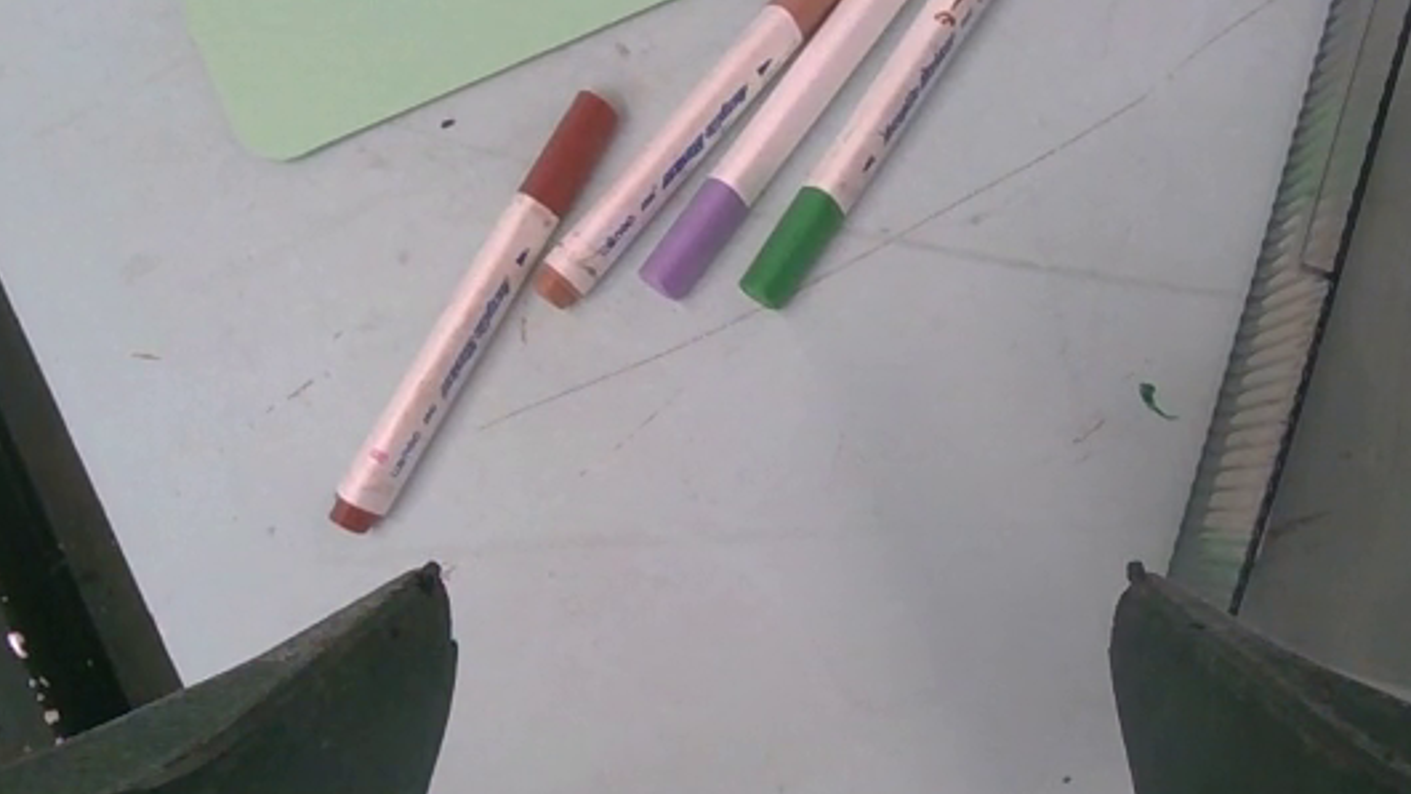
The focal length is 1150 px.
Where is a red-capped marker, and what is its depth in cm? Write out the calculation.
Pixel: (395, 451)
Edges: (345, 530), (603, 100)
Apparent size = sqrt((603 - 345)**2 + (530 - 100)**2) = 501 px
Actual size ~ 12.3 cm
Depth = focal length * actual size / apparent size = 1150 * 12.3 / 501 = 28.2 cm
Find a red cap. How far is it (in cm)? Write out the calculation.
Pixel: (560, 174)
Edges: (541, 203), (604, 101)
Apparent size = sqrt((604 - 541)**2 + (203 - 101)**2) = 120 px
Actual size ~ 3.0 cm
Depth = focal length * actual size / apparent size = 1150 * 3.0 / 120 = 28.8 cm
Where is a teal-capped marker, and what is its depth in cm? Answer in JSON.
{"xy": [903, 81], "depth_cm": 28.4}
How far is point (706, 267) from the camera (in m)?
0.290
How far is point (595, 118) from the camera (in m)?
0.285
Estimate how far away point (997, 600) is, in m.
0.289
